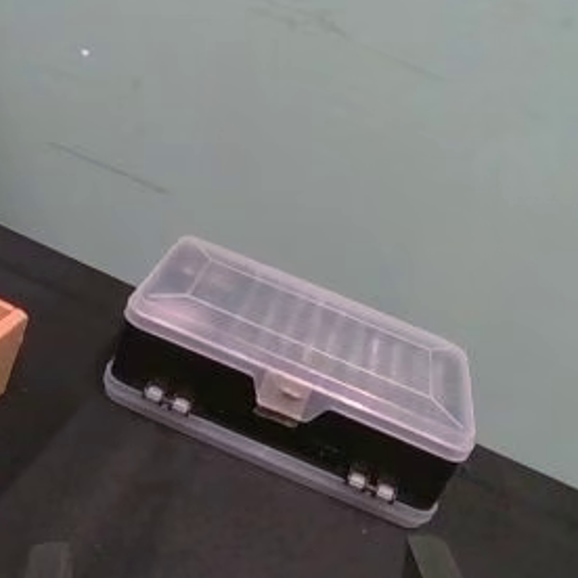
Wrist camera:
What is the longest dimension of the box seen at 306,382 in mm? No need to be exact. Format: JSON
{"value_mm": 152}
